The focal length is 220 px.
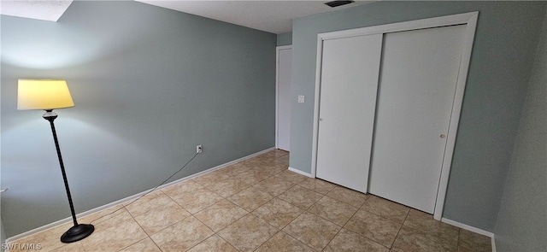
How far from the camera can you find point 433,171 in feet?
7.18

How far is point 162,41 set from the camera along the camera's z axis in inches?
101

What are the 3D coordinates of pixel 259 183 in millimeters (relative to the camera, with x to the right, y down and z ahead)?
(-194, 788, 2967)

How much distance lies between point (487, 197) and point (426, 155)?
56 cm

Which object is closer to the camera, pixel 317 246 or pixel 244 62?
pixel 317 246

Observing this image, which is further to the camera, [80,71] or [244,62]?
[244,62]

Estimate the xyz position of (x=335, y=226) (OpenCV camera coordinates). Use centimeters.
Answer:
(60, 97, 208)

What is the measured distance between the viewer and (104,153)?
7.41 ft

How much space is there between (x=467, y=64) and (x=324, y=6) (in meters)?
1.49

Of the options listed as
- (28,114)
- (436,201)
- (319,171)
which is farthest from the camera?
(319,171)

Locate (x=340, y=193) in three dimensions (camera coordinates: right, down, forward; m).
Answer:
(0.85, 0.85, 2.72)

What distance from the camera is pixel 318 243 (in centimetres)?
186

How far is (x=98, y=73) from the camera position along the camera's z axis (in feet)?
7.02

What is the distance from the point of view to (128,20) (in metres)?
2.28

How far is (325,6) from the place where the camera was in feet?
8.00

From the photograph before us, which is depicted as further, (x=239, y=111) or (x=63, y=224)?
(x=239, y=111)

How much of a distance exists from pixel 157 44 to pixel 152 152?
4.24ft

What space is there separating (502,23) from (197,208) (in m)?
3.23

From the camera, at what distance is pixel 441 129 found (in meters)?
2.09

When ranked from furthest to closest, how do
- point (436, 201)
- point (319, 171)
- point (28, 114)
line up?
point (319, 171), point (436, 201), point (28, 114)

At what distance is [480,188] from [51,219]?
13.0 feet

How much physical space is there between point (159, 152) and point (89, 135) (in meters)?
0.74

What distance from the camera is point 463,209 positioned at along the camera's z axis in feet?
6.72
